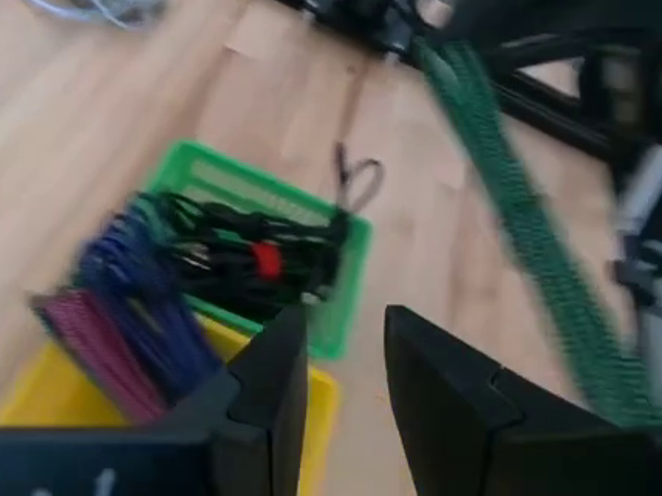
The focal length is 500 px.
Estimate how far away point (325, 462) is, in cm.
31.8
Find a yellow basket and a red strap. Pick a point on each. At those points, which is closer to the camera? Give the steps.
Yellow basket: pixel (54, 399), depth ≈ 26.9 cm
Red strap: pixel (266, 252), depth ≈ 33.6 cm
Compare the depths: 26.9 < 33.6
Closer to the camera: yellow basket
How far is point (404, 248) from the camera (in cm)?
43.8
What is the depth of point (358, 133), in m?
0.50
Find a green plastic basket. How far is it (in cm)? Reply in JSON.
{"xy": [198, 172], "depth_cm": 35.8}
